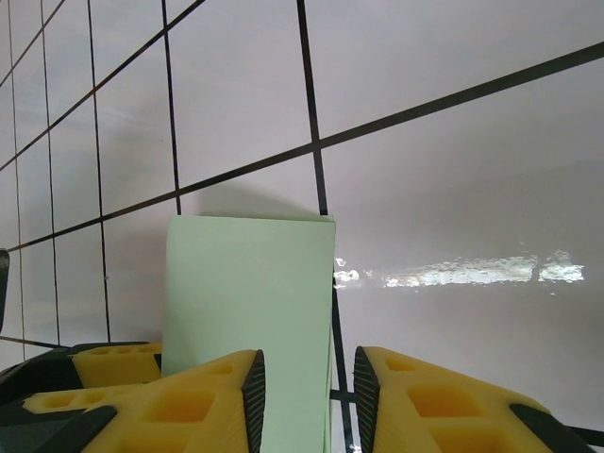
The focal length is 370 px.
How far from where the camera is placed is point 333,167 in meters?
0.15

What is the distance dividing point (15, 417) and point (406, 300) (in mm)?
139

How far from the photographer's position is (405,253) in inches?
5.08

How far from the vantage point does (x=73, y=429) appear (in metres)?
0.06

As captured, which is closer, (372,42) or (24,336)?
(372,42)

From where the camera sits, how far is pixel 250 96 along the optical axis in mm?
177

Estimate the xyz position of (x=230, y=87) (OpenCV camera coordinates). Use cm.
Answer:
(-3.5, -7.2, 18.6)

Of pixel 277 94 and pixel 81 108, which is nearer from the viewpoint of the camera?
pixel 277 94

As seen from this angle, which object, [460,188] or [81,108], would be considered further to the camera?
[81,108]

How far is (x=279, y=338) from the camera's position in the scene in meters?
0.16

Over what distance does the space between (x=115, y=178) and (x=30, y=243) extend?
7.60 inches

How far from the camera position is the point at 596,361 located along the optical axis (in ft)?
0.32

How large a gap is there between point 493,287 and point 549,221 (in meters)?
0.02

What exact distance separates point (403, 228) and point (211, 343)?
0.10 m

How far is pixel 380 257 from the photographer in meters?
0.14

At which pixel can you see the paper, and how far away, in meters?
[250,284], 0.162 meters

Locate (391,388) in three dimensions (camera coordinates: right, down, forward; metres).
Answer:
(0.017, 0.029, 0.069)

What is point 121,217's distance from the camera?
25.6 centimetres
